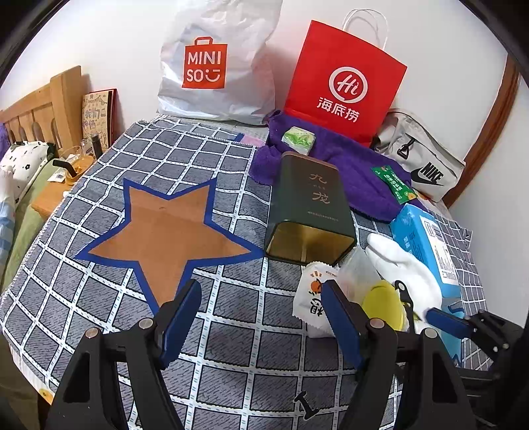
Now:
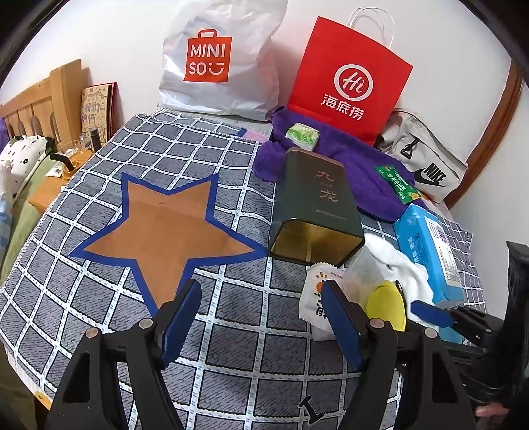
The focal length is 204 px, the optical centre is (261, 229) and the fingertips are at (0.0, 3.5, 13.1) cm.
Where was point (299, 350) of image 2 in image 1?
[294, 347]
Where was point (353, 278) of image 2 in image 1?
[348, 277]
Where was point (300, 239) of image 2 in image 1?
[294, 240]
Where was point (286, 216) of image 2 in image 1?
[279, 218]
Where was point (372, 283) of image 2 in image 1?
[367, 282]
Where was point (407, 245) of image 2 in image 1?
[402, 244]
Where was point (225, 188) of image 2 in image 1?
[223, 192]
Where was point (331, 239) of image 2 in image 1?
[326, 240]
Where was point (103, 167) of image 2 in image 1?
[106, 173]
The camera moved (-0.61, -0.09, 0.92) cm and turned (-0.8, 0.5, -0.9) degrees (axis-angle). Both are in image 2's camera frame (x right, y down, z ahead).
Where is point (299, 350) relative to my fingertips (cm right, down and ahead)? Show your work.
Match in image 1: (294, 347)
Lens distortion: too large to triangulate
Depth ≈ 14.9 cm
Right of the camera ≈ 3.2 cm
Down from the camera ≈ 10.2 cm
Offset = (right, down, depth) - fingertips = (3.2, 10.2, 14.9) - (0.0, 3.5, 13.1) = (3.2, 6.7, 1.8) cm
Between the fingers? no
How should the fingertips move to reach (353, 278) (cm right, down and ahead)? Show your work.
Match in image 1: (348, 277)
Lens distortion: too large to triangulate
Depth ≈ 16.5 cm
Right of the camera ≈ 8.2 cm
Down from the camera ≈ 4.3 cm
Offset = (right, down, depth) - fingertips = (8.2, 4.3, 16.5) - (0.0, 3.5, 13.1) = (8.2, 0.8, 3.4) cm
Between the fingers? no
